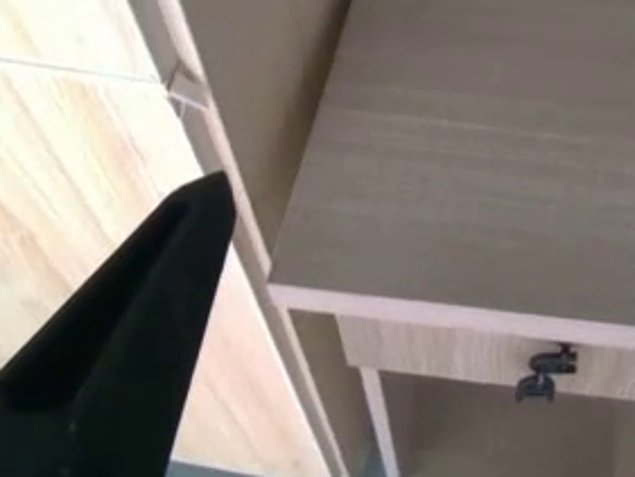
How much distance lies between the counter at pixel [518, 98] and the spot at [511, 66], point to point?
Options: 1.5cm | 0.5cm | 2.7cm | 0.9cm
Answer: 2.7cm
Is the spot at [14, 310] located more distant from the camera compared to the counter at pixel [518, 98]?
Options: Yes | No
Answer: Yes
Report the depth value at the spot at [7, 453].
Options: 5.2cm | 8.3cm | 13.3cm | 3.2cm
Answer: 8.3cm
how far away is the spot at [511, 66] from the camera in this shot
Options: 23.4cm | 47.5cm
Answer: 47.5cm
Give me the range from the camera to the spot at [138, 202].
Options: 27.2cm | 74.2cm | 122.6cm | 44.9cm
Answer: 44.9cm
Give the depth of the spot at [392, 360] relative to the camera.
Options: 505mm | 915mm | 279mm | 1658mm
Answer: 505mm
